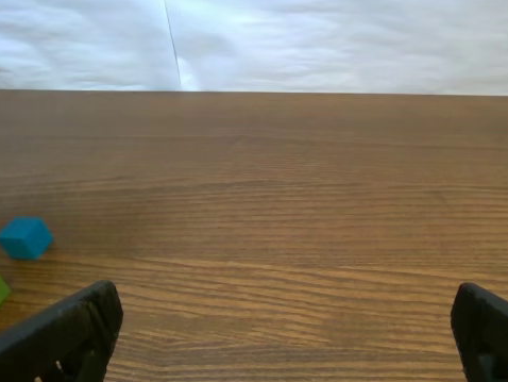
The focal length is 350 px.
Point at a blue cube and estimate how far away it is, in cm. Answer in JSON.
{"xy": [24, 237], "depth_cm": 29.9}
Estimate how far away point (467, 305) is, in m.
0.09
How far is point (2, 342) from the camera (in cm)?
6.7
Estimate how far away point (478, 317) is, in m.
0.09
